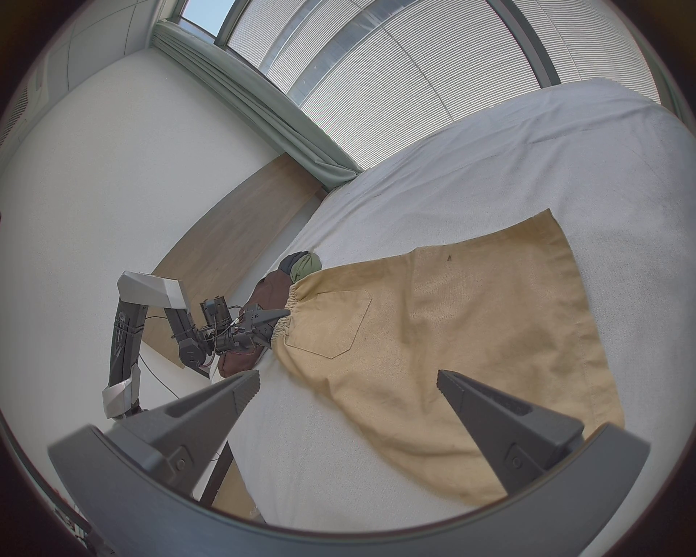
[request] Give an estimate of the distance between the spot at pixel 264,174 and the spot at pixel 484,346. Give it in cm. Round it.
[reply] 138
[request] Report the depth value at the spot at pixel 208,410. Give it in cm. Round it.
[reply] 5
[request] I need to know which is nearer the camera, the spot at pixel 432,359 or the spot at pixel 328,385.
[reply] spot at pixel 432,359
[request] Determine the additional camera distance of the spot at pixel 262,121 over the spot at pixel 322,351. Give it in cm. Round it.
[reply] 70
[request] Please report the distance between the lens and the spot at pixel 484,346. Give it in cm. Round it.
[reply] 14
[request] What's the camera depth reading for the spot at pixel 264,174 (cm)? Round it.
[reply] 109
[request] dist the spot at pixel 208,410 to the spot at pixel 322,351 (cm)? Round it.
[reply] 22
